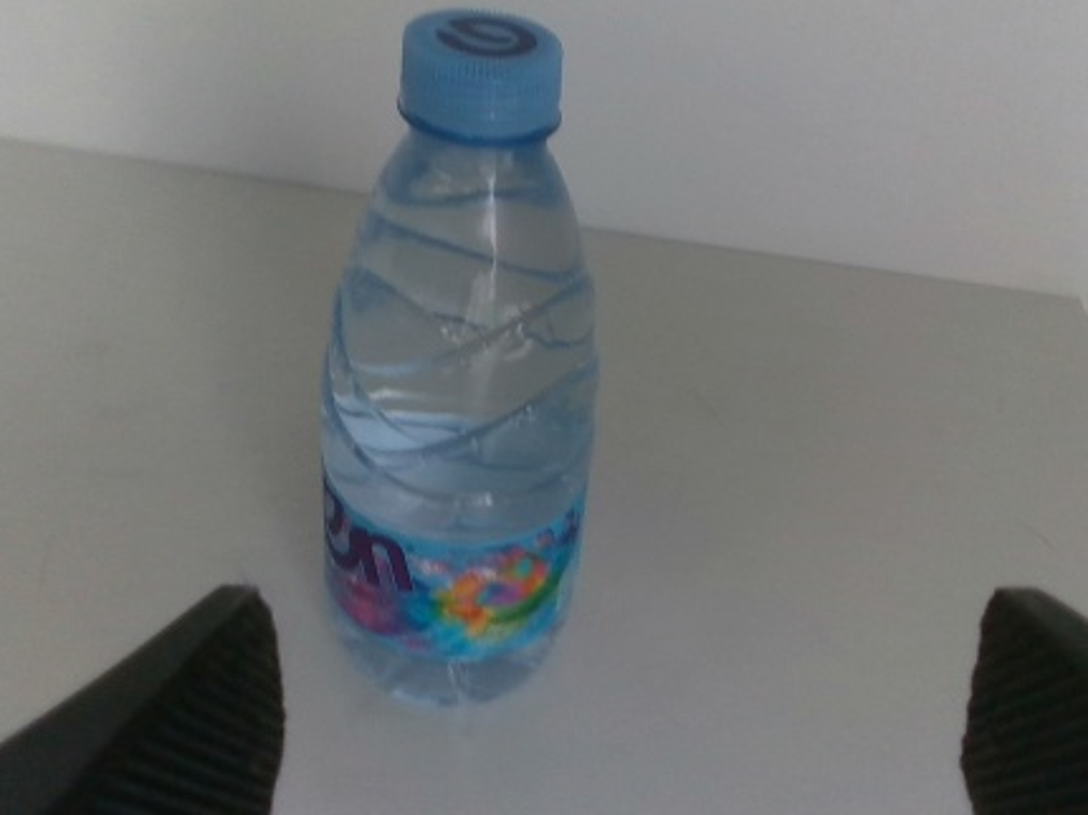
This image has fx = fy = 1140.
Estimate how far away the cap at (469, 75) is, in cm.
21.8
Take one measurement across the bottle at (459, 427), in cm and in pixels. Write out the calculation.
Physical span ≈ 16.7 cm
Edge pixels: (459, 11), (459, 702)
Span in pixels = 702 - 11 = 691 px
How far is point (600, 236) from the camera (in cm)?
50.3
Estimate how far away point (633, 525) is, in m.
0.355
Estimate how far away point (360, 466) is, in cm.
25.4
